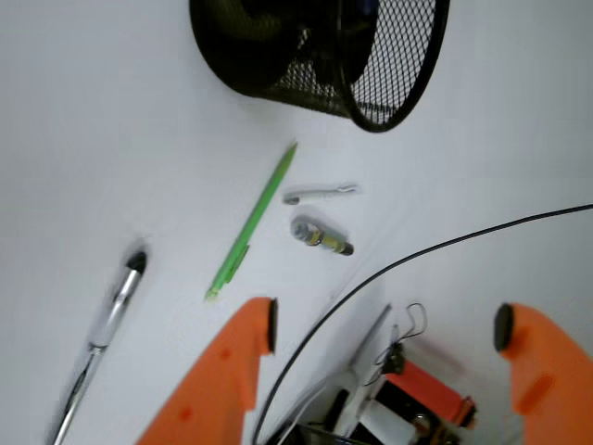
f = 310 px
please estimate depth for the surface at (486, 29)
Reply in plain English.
It's 41.4 cm away.
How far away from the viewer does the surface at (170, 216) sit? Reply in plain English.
Looks like 20.1 cm.
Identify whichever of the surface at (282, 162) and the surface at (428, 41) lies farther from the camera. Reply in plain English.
The surface at (282, 162) is the more distant one.
